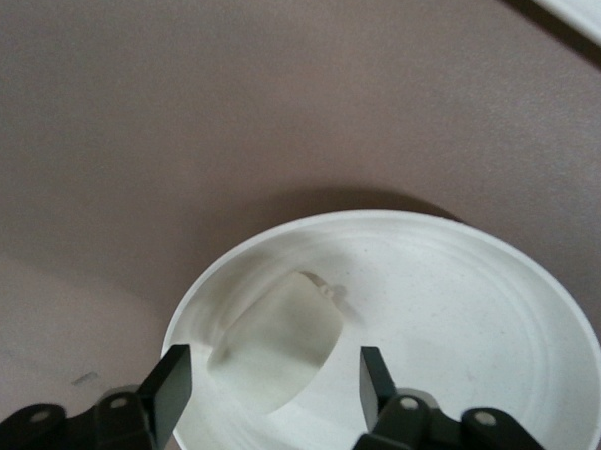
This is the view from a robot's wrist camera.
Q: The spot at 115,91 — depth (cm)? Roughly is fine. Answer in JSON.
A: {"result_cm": 16}
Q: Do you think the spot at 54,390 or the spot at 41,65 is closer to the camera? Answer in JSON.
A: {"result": "spot at 41,65"}
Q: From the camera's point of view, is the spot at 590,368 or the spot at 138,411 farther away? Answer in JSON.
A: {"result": "spot at 590,368"}
